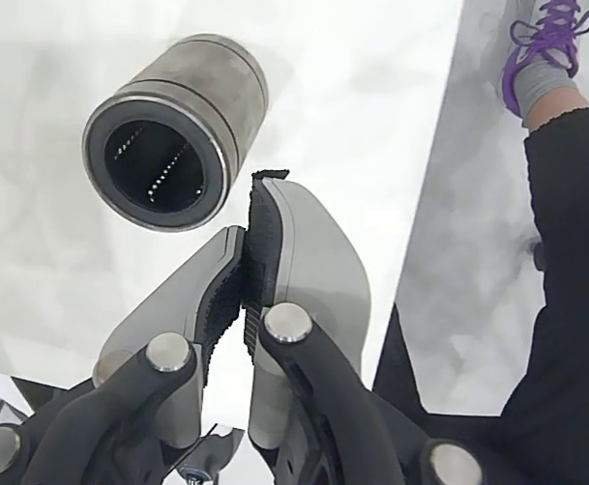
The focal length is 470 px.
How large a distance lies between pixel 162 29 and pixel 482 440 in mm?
515

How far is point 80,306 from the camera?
299mm

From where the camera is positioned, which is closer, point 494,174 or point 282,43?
point 282,43

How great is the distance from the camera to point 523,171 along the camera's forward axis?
82.8 centimetres

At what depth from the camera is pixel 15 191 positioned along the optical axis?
0.245 metres

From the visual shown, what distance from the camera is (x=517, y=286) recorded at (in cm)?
97.9

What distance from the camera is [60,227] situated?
0.844ft

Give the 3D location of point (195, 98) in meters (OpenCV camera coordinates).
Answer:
(-0.029, -0.042, 0.136)

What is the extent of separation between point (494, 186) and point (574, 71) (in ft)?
0.770

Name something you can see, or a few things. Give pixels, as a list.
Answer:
- short metal cylinder [176,133]

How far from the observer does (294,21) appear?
0.176 meters

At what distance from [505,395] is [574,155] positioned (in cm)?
72.7

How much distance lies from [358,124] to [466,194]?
28.71 inches

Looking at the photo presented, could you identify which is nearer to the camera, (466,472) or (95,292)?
(466,472)

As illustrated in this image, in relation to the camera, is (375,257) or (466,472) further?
(375,257)

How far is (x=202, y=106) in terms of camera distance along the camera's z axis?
134mm

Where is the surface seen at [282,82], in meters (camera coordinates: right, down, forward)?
(-0.004, -0.065, 0.192)

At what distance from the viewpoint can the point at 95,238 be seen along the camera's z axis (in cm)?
26.0
